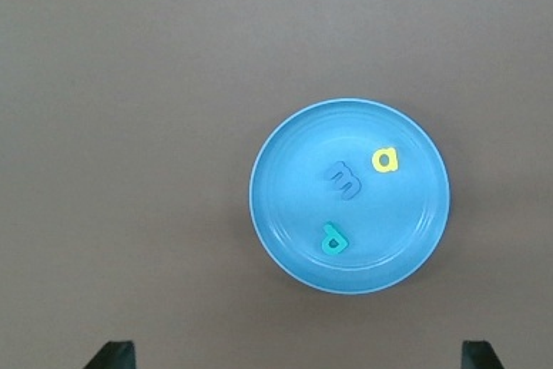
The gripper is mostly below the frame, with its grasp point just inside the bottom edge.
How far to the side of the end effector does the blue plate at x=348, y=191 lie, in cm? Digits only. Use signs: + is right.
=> 2.3
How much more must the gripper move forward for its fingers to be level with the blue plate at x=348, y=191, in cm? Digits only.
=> 39.9
